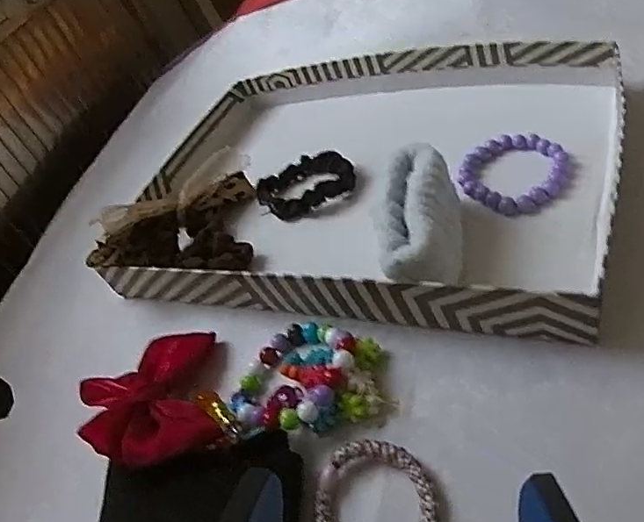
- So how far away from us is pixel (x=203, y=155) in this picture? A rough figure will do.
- 45 centimetres
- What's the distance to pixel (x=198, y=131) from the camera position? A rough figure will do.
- 44 centimetres
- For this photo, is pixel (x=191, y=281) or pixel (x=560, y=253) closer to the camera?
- pixel (x=560, y=253)
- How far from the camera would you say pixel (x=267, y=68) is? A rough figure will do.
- 52 centimetres
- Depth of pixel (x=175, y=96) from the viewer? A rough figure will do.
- 60 centimetres
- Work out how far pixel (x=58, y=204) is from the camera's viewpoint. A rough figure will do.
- 66 centimetres
